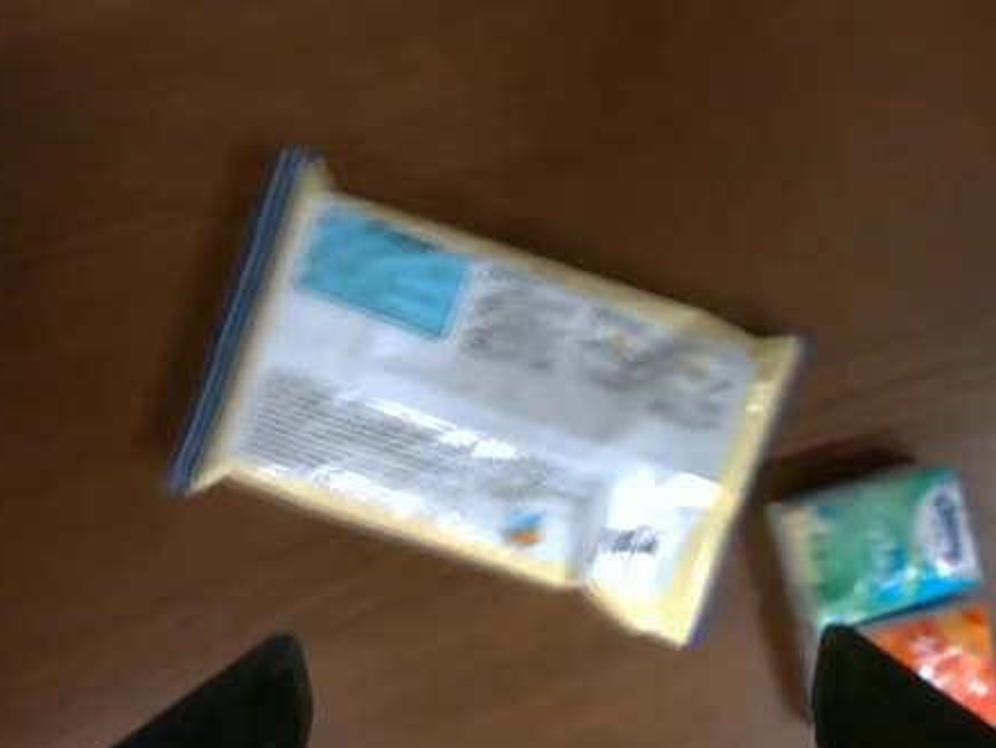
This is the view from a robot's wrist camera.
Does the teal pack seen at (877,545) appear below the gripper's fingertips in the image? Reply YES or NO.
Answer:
NO
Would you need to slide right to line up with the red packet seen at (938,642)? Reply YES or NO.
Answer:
YES
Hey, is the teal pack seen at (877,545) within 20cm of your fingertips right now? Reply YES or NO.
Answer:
NO
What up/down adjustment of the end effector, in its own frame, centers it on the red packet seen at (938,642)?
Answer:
down: 14.6cm
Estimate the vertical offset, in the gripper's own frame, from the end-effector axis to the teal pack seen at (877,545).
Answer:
down: 10.7cm
